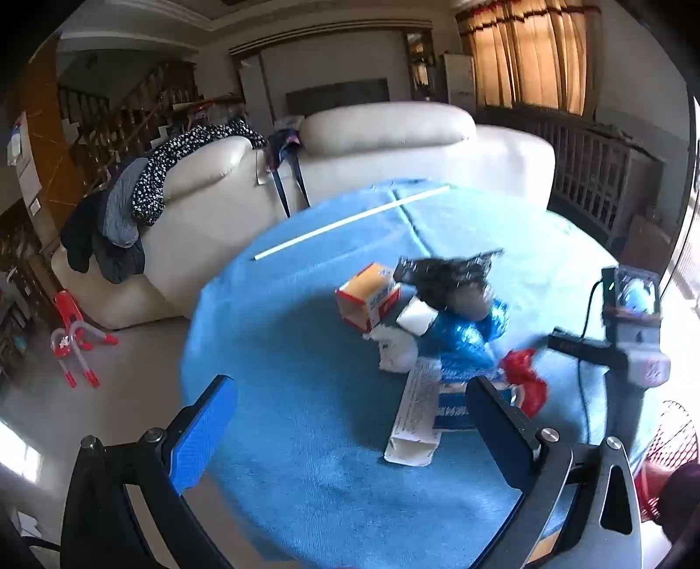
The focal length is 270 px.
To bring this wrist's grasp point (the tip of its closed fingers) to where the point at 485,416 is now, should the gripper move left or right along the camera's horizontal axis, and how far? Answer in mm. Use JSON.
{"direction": "right", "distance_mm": 52}

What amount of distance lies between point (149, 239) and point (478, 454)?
3.683 feet

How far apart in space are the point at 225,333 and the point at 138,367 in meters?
1.293

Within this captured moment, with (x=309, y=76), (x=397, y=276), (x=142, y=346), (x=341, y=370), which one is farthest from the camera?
(x=309, y=76)

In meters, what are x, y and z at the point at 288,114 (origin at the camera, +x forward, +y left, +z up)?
(3.617, 1.020, 3.102)

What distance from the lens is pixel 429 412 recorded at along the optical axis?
0.232 m

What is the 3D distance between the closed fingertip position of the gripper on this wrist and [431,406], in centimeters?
14.8

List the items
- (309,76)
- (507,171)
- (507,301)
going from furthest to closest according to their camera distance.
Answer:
(309,76), (507,171), (507,301)

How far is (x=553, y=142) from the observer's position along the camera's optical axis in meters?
1.464

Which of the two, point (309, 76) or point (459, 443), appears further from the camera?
point (309, 76)

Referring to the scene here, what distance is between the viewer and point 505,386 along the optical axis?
0.194 meters

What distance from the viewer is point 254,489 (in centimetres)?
20.4

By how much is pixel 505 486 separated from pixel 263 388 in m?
0.286

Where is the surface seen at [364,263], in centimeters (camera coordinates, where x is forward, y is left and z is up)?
(46.0, -2.7, 6.4)

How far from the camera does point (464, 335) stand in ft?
0.767

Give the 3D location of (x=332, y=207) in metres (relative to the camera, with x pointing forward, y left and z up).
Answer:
(0.677, 0.043, 0.246)

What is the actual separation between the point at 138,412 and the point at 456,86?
5323 mm

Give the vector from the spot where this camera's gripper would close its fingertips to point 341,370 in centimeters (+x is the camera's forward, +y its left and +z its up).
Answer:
(17.5, 0.9, -4.6)

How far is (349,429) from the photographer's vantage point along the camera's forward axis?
0.816 feet

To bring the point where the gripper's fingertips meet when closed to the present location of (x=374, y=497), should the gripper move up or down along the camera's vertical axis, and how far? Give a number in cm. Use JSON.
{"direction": "down", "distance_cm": 14.1}

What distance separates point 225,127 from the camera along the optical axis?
0.696 m

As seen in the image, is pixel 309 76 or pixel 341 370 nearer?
pixel 341 370

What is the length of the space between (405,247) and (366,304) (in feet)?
0.677

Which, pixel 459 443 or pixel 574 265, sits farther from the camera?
pixel 574 265

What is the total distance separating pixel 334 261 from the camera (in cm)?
47.9

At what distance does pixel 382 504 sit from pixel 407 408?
0.098 meters

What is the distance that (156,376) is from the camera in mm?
1079
